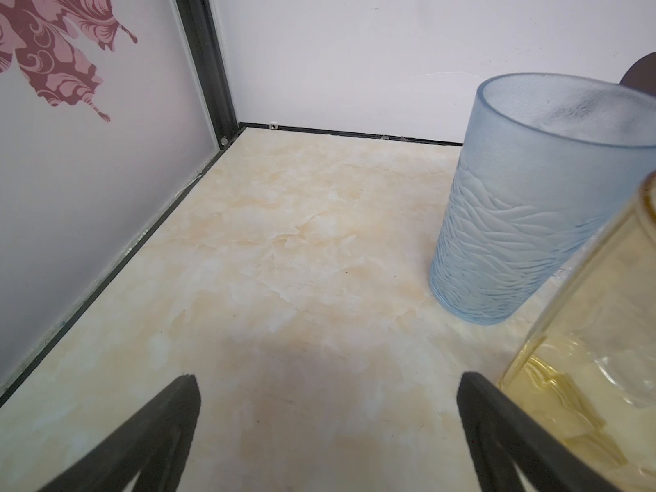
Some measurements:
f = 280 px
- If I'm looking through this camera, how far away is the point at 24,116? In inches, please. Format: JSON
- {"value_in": 8.6}
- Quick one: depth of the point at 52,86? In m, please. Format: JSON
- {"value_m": 0.231}
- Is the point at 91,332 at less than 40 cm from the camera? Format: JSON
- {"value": true}
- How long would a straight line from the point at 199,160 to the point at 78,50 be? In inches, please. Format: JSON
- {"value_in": 7.4}
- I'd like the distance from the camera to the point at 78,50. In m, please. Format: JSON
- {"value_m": 0.245}
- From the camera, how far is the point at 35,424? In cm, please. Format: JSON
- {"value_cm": 17.1}
